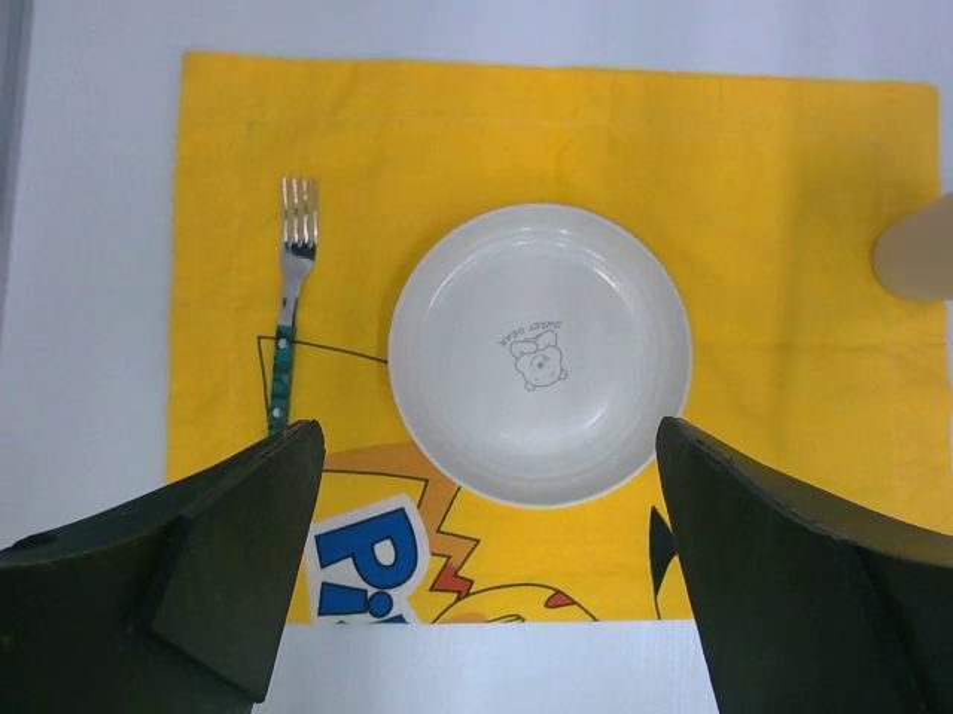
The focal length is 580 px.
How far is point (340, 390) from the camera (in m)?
0.40
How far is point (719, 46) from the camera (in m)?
0.42
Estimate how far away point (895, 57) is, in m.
0.42
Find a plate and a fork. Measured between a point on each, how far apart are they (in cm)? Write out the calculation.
Plate: at (541, 345), depth ≈ 40.1 cm
Fork: at (300, 192), depth ≈ 39.9 cm
Offset across the image ≈ 19.7 cm
Depth offset = 40.1 - 39.9 = 0.2 cm
Straight-line distance = √(offset across the image² + depth offset²) = √(19.7² + 0.2²) = 19.7 cm
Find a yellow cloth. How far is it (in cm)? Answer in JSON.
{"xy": [763, 186], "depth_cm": 41.4}
